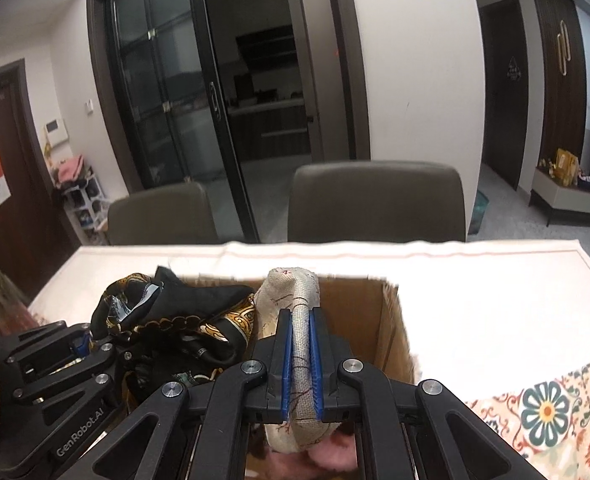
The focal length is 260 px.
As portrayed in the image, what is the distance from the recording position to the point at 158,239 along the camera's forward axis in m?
0.605

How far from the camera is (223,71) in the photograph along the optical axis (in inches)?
110.39

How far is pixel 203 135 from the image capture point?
1.362 metres

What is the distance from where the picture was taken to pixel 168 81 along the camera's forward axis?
3.827ft

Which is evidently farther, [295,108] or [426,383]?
[295,108]

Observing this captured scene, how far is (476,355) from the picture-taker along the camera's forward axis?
0.240 meters

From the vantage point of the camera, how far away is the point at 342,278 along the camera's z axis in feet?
0.603

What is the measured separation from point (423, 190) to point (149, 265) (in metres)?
0.605

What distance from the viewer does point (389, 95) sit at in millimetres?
966

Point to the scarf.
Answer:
(174,319)

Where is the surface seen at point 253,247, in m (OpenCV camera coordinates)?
(-0.082, 0.015, 0.504)

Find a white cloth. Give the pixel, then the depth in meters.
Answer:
[485,294], 0.311 meters

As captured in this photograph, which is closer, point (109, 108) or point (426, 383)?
point (426, 383)

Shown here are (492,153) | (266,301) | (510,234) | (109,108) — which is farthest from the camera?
(492,153)

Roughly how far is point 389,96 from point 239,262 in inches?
38.89

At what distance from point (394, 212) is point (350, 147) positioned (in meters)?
0.931

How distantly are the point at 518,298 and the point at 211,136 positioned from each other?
151.9 cm

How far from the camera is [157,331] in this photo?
0.412 ft

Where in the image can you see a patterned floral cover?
(548,411)

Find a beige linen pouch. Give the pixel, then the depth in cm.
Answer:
(291,294), 12.7 cm

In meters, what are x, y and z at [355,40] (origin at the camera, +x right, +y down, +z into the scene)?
(0.254, -0.855, 0.848)
